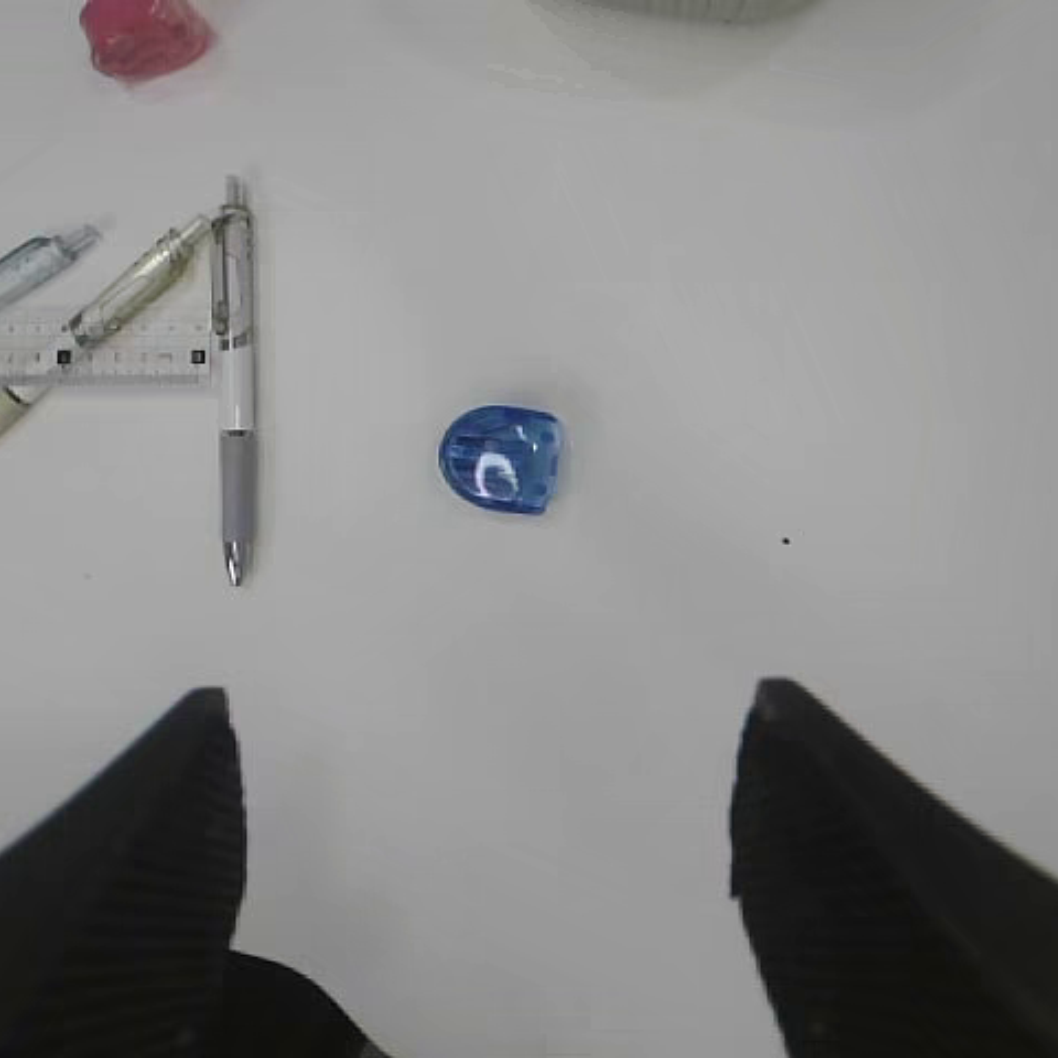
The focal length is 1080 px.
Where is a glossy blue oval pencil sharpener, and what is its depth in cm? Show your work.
Pixel: (499, 457)
Edges: (439, 449), (555, 466)
Apparent span = sqrt((555 - 439)^2 + (466 - 449)^2) = 117 px
True span ≈ 4.0 cm
Distance = focal length * true span / apparent span = 1080 * 4.0 / 117 = 36.9 cm
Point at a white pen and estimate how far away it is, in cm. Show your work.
Pixel: (234, 287)
Edges: (231, 177), (237, 585)
Apparent span = sqrt((237 - 231)^2 + (585 - 177)^2) = 408 px
True span ≈ 15.0 cm
Distance = focal length * true span / apparent span = 1080 * 15.0 / 408 = 39.7 cm
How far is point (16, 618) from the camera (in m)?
0.40
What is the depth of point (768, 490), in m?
0.38
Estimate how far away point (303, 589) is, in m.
0.39
